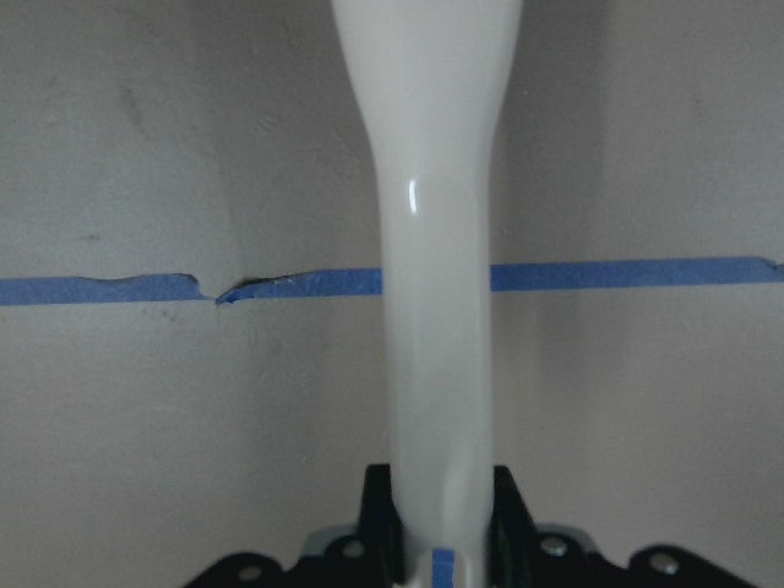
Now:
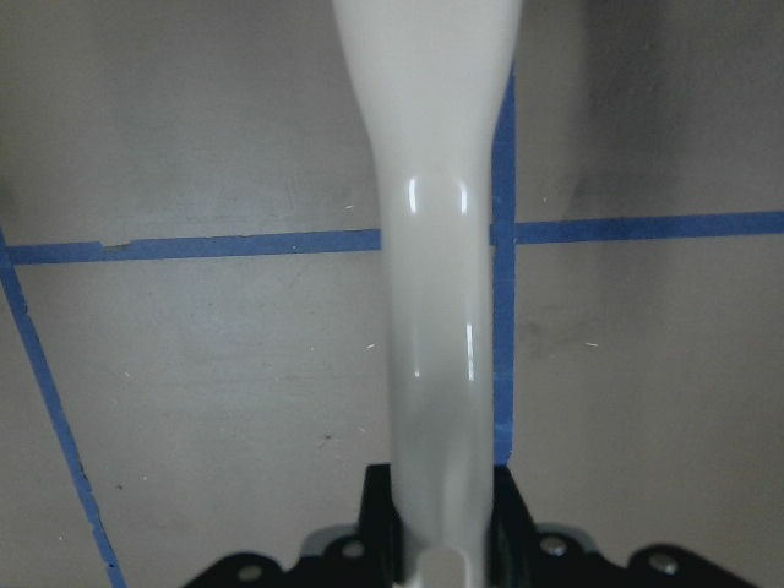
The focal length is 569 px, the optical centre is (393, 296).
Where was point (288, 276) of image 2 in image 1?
out of view
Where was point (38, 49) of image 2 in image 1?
out of view
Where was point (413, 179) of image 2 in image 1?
moved
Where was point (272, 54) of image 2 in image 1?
out of view
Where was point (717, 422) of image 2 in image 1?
[123, 508]
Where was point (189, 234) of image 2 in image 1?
out of view
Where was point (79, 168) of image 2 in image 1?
out of view
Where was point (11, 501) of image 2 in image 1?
out of view
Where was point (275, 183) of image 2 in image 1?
out of view
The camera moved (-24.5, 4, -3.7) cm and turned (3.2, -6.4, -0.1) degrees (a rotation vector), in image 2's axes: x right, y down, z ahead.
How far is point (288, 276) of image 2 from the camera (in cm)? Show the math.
Match in image 1: out of view, so can't triangulate
Depth by eye ≈ 26.9 cm
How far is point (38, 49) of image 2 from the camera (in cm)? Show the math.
Match in image 1: out of view, so can't triangulate
Depth by eye ≈ 23.8 cm
